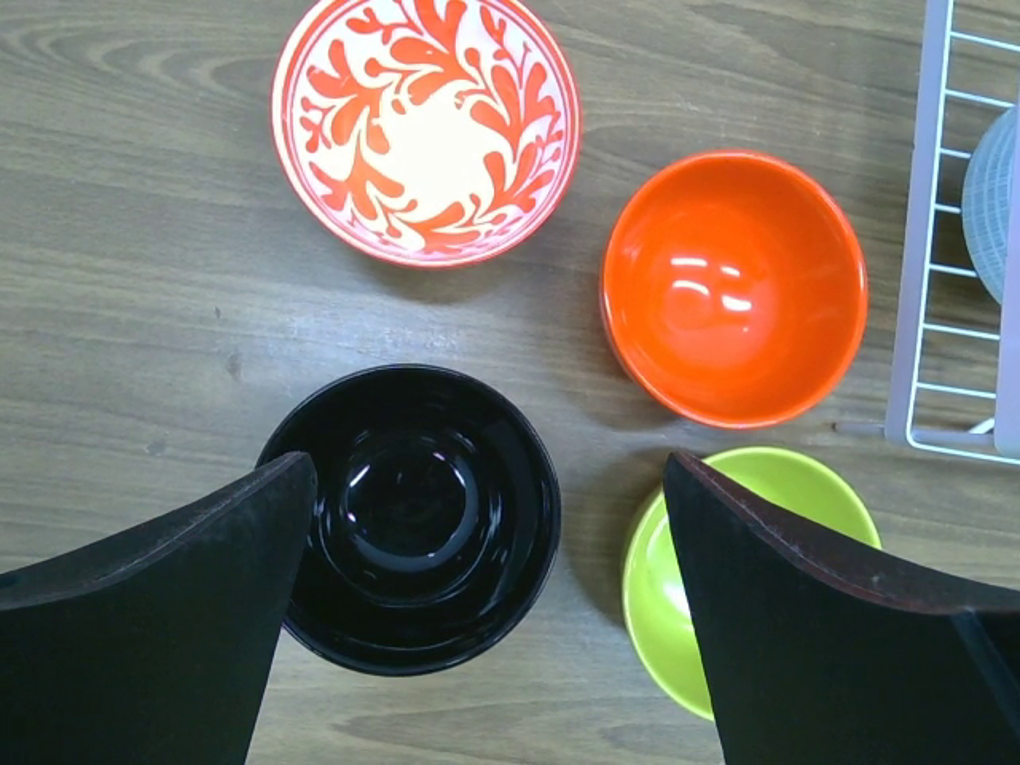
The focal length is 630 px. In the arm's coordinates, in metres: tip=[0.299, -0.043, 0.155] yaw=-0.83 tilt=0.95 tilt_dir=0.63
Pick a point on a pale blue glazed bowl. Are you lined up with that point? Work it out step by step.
Pale blue glazed bowl: pixel (990, 174)
Where the gripper would land, going straight down: (458, 452)
Offset right in the picture ≈ 0.225 m
Offset up in the picture ≈ 0.118 m
Picture right, in the arm's axes = (cos(yaw), sin(yaw)) = (cos(-0.83), sin(-0.83)) = (0.675, -0.738)
Picture up, in the arm's axes = (-sin(yaw), cos(yaw)) = (0.738, 0.675)
Move = offset right × picture right + offset up × picture up = 0.225 × (0.675, -0.738) + 0.118 × (0.738, 0.675) = (0.239, -0.086) m
Target = tip + move = (0.299, -0.043) + (0.239, -0.086) = (0.538, -0.129) m
Length of the move = √(0.239² + (-0.086)²) = 0.254 m
Lined up (within 0.02 m)? 0.254 ≥ 0.02, so no
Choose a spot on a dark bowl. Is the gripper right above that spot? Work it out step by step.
Dark bowl: pixel (434, 534)
Where the gripper would land, going straight down: (458, 452)
Offset right in the picture ≈ -0.010 m
Offset up in the picture ≈ -0.034 m
Picture right, in the arm's axes = (cos(yaw), sin(yaw)) = (cos(-0.83), sin(-0.83)) = (0.675, -0.738)
Picture up, in the arm's axes = (-sin(yaw), cos(yaw)) = (0.738, 0.675)
Move = offset right × picture right + offset up × picture up = -0.010 × (0.675, -0.738) + (-0.034) × (0.738, 0.675) = (-0.032, -0.016) m
Target = tip + move = (0.299, -0.043) + (-0.032, -0.016) = (0.267, -0.059) m
Length of the move = √((-0.032)² + (-0.016)²) = 0.036 m
Lined up (within 0.02 m)? 0.036 ≥ 0.02, so no
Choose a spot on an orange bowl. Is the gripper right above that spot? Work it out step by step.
Orange bowl: pixel (735, 274)
Where the gripper would land, going straight down: (458, 452)
Offset right in the picture ≈ 0.122 m
Offset up in the picture ≈ 0.078 m
Picture right, in the arm's axes = (cos(yaw), sin(yaw)) = (cos(-0.83), sin(-0.83)) = (0.675, -0.738)
Picture up, in the arm's axes = (-sin(yaw), cos(yaw)) = (0.738, 0.675)
Move = offset right × picture right + offset up × picture up = 0.122 × (0.675, -0.738) + 0.078 × (0.738, 0.675) = (0.140, -0.037) m
Target = tip + move = (0.299, -0.043) + (0.140, -0.037) = (0.439, -0.080) m
Length of the move = √(0.140² + (-0.037)²) = 0.145 m
Lined up (within 0.02 m)? 0.145 ≥ 0.02, so no
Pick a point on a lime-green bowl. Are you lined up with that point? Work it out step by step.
Lime-green bowl: pixel (794, 482)
Where the gripper would land, going straight down: (458, 452)
Offset right in the picture ≈ 0.144 m
Offset up in the picture ≈ -0.013 m
Picture right, in the arm's axes = (cos(yaw), sin(yaw)) = (cos(-0.83), sin(-0.83)) = (0.675, -0.738)
Picture up, in the arm's axes = (-sin(yaw), cos(yaw)) = (0.738, 0.675)
Move = offset right × picture right + offset up × picture up = 0.144 × (0.675, -0.738) + (-0.013) × (0.738, 0.675) = (0.088, -0.115) m
Target = tip + move = (0.299, -0.043) + (0.088, -0.115) = (0.387, -0.158) m
Length of the move = √(0.088² + (-0.115)²) = 0.145 m
Lined up (within 0.02 m)? 0.145 ≥ 0.02, so no
